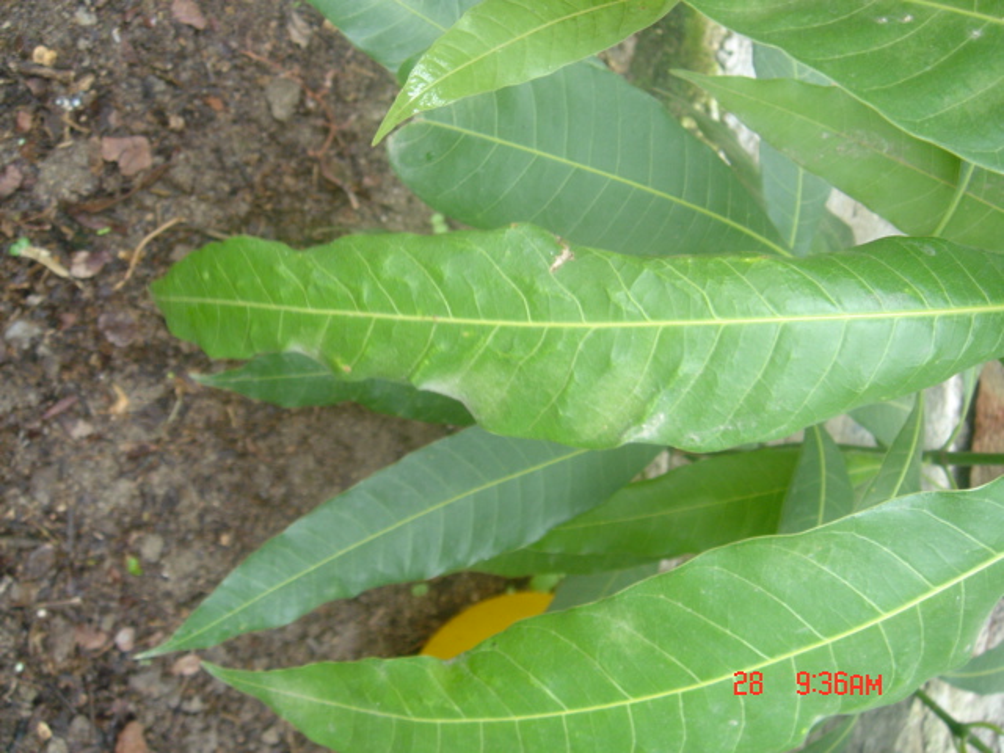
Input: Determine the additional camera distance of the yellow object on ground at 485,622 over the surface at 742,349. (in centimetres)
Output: 19.2 centimetres
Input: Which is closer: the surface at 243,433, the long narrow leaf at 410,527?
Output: The long narrow leaf at 410,527
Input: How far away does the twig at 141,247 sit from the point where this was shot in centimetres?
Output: 35.6 centimetres
